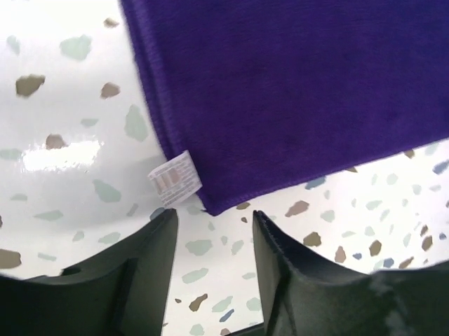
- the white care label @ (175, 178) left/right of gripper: Left.
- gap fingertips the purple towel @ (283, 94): 8.8 centimetres.
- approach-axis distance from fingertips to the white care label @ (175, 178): 2.5 centimetres.
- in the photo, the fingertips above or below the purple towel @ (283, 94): Below.
